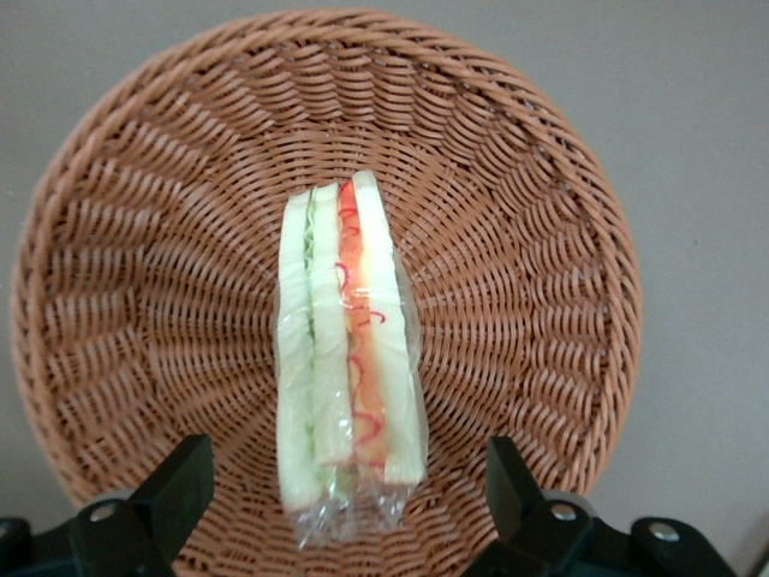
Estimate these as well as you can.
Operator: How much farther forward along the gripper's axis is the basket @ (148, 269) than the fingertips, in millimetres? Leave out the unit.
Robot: 102
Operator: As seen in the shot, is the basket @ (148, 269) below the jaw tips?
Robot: no
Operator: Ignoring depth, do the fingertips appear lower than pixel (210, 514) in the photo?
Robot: no
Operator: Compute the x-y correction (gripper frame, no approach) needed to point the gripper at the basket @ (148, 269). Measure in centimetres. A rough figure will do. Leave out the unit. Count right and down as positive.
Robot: -12, -5
